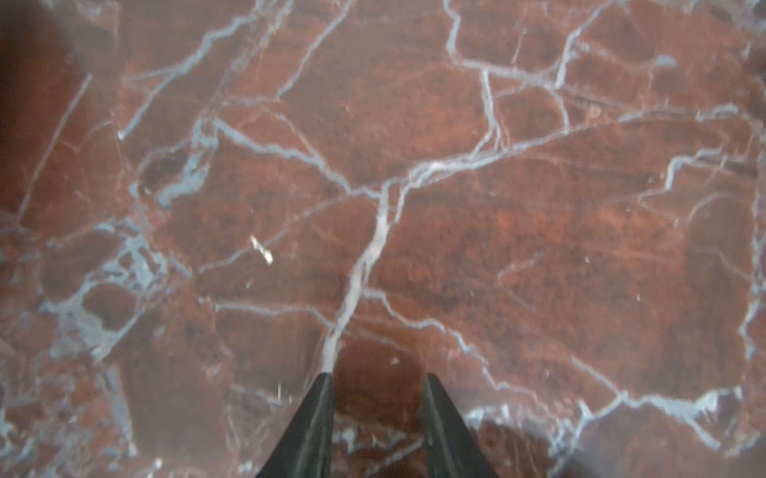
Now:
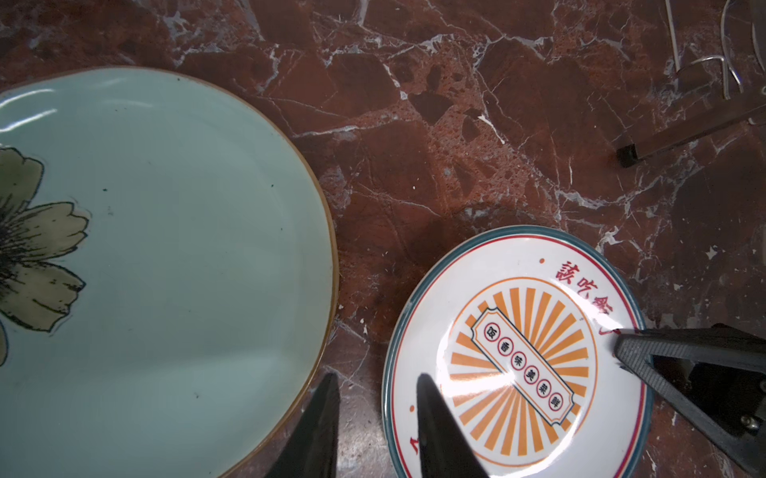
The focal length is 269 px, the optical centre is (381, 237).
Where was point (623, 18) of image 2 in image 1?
out of view
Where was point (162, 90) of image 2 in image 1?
out of view
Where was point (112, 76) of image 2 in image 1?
out of view
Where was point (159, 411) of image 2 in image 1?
out of view
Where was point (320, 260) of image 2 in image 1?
out of view
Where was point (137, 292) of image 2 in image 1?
out of view
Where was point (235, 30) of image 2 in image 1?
[89, 440]
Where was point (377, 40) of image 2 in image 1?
[346, 439]
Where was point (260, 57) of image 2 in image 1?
out of view
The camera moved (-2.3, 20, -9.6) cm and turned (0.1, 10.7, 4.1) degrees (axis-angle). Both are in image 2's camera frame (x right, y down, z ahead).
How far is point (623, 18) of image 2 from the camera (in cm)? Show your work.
In image 1: out of view, so can't triangulate
Depth by eye ≈ 23.9 cm
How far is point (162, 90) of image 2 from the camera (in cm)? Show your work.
In image 1: out of view, so can't triangulate
Depth by eye ≈ 13.7 cm
